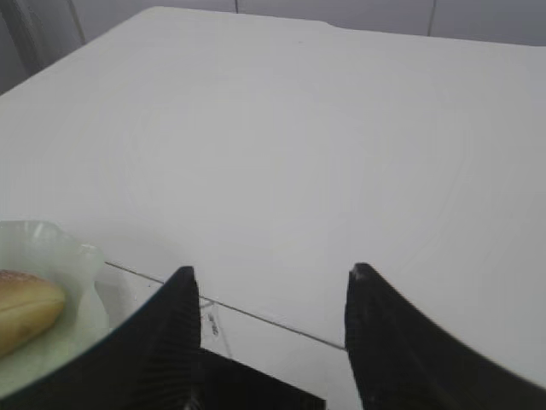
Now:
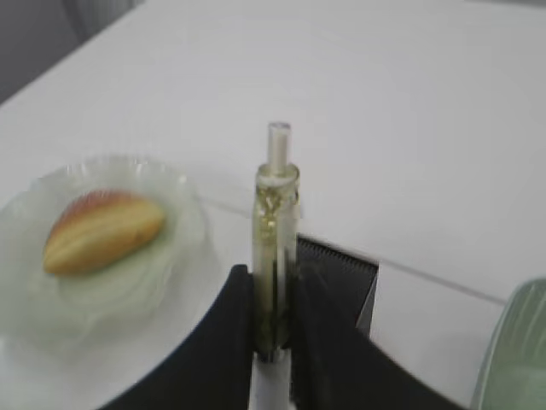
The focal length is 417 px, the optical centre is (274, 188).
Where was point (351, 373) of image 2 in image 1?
on the gripper
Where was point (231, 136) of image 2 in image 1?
[167, 184]
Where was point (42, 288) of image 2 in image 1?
out of view
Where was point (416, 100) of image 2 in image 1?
[381, 140]
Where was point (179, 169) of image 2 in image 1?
[99, 227]
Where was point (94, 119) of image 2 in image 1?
[7, 163]
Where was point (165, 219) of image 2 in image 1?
[65, 303]
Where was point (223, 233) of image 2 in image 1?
hidden
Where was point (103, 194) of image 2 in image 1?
out of view
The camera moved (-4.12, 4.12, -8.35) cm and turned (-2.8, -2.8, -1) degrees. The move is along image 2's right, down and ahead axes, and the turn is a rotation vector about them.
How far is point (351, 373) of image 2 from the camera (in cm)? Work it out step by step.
In image 1: it moves with the camera, so can't triangulate
Depth ≈ 6.9 cm
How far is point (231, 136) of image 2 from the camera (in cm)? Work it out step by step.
In image 1: (167, 184)
Lens distortion: small
Without the rotation = (167, 184) rotated by (2.8, 2.8, 1) degrees = (189, 162)
Disparity in x = 189 - 231 = -42 px
Pixels from centre = 189 - 274 = -85 px
Depth = (focal length · move right - pixels from centre · move ahead) / disparity = (417 · (-4.12) - (-85) · (-8.35)) / (-42) = (-1718.04 - 709.75) / (-42) = -2427.79 / (-42) = 57.8 cm
